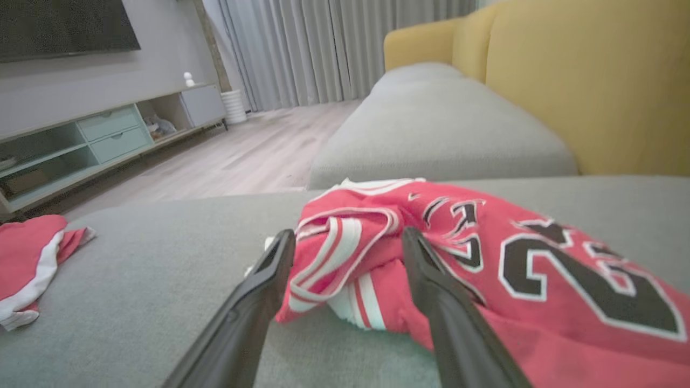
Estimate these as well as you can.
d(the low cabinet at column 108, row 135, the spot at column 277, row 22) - 2.4 metres
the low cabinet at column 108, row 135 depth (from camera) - 1.7 metres
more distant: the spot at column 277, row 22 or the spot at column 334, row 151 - the spot at column 277, row 22
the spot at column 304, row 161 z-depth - 1.6 metres
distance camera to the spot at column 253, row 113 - 3.6 metres
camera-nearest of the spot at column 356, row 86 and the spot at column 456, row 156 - the spot at column 456, row 156
